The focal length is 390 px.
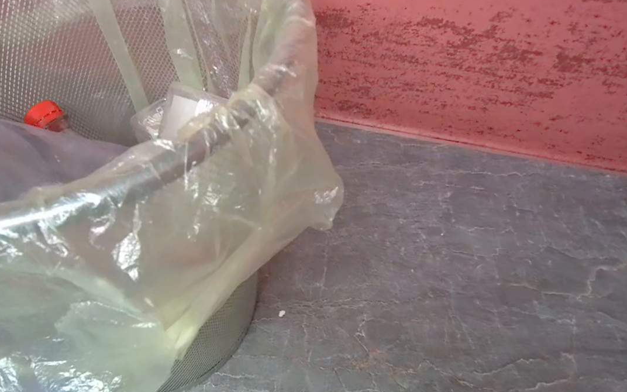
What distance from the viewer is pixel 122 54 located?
0.321 metres

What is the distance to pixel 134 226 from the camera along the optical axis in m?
0.120

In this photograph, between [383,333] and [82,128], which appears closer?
[82,128]

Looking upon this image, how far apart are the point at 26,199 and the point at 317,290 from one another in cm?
33.4

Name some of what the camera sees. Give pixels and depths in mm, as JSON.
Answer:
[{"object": "liner", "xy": [61, 314], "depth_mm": 131}]

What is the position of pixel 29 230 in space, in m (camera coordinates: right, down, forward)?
(-0.085, 0.010, 0.106)

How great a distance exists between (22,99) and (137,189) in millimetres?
264

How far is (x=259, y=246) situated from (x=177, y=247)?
0.048 meters

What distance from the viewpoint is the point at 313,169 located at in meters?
0.194

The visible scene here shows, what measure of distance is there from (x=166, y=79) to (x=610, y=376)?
477mm

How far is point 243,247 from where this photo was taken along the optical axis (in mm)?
164

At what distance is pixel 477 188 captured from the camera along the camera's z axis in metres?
0.528

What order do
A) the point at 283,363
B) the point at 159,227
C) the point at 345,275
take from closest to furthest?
the point at 159,227, the point at 283,363, the point at 345,275

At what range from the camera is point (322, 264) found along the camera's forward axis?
437 mm

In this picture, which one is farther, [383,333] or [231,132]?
[383,333]

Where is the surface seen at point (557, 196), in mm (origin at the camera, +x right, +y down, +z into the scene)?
(288, 4, 533)

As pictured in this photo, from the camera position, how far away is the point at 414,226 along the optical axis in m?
0.482

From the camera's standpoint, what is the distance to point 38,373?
0.140 m
